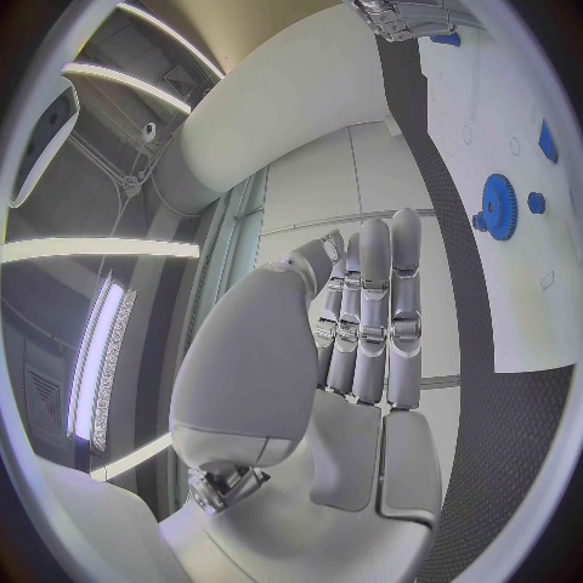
Measured from the camera, the spot at column 153, row 225 is 124.0 cm away.
A straight line from the spot at column 254, row 120 to the spot at column 357, row 167 would be 85.6 cm long.
A straight line from the spot at column 152, row 300 to the spot at column 153, row 225 would be 59.8 cm long.
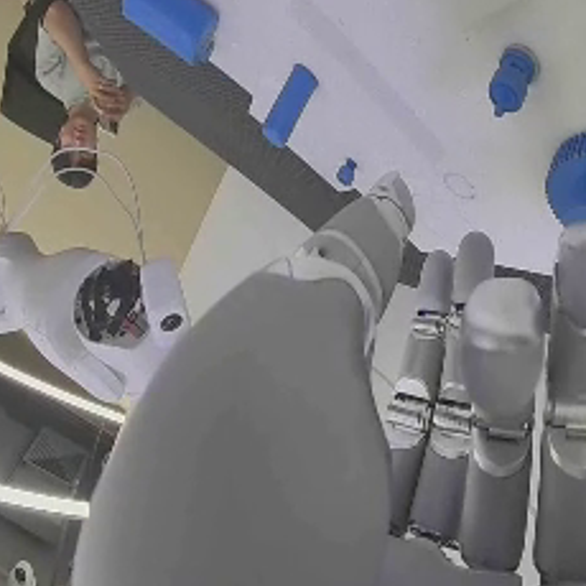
Measured from the camera, the spot at column 235, row 200 is 159.4 cm away.
A straight line from the spot at column 480, row 64 to the spot at column 187, row 248 would be 169.8 cm long.
A straight line from the spot at column 419, row 31 to the spot at column 449, row 141 would be 6.3 cm long.
